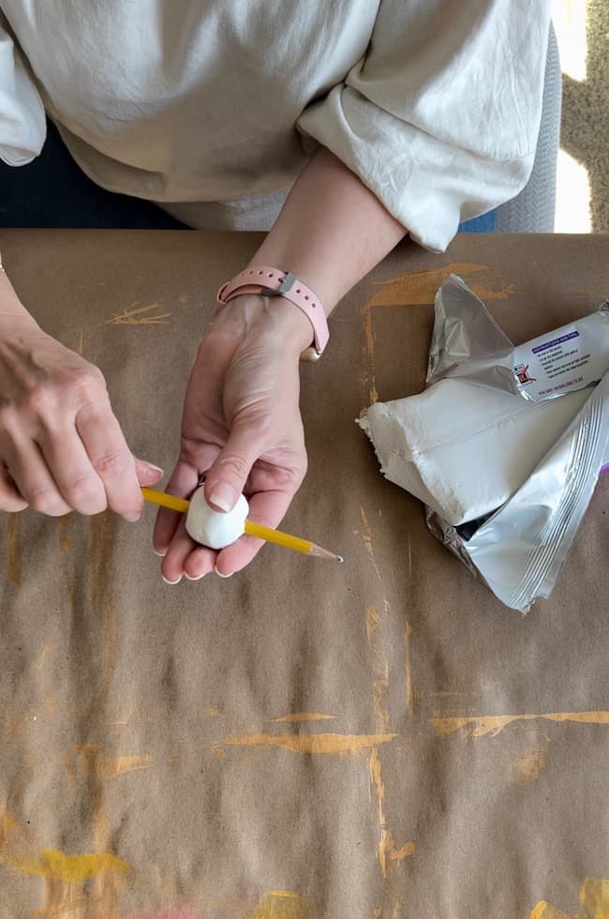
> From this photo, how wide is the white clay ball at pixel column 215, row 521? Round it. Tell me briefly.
Roughly 0.03m.
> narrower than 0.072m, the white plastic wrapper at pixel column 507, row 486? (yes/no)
No.
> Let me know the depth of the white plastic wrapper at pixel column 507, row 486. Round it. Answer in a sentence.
The depth is 0.73m.
